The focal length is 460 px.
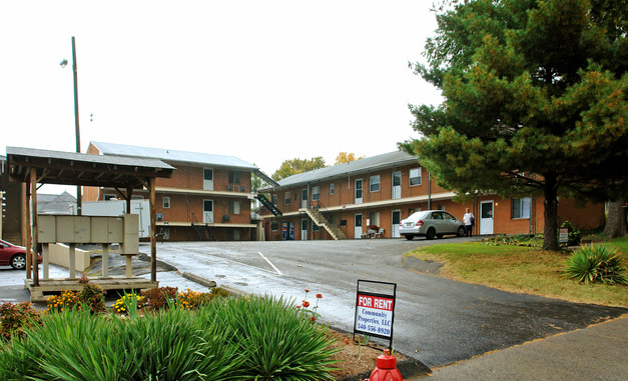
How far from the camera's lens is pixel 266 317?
16.7 feet

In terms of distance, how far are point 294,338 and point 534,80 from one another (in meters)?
13.2

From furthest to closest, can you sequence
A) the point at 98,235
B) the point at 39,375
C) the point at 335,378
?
the point at 98,235 > the point at 335,378 > the point at 39,375

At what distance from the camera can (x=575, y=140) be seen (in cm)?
1185

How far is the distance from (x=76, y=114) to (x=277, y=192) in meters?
36.4

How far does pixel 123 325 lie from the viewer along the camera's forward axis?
171 inches

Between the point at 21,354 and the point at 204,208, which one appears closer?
the point at 21,354

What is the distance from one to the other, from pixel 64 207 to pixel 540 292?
1926 inches

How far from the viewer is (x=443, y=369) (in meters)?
5.82

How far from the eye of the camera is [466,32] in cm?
1639

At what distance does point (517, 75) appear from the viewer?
1360 centimetres

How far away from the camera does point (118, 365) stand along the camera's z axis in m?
3.73

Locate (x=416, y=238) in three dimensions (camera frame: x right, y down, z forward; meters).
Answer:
(6.45, 3.04, 28.90)

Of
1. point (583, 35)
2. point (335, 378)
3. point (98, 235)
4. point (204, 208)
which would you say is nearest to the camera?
point (335, 378)

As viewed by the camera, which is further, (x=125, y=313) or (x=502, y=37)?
(x=502, y=37)

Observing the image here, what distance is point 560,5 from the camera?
40.8 feet

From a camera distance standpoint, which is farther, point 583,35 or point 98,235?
point 583,35

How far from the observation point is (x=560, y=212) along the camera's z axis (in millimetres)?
27556

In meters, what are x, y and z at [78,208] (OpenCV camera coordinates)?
(-9.35, 0.72, 18.09)

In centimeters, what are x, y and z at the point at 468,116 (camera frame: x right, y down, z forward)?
(474, -228, 1408)

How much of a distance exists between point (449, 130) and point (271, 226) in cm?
4266

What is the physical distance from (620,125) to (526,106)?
2477mm

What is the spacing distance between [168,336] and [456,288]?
9.31m
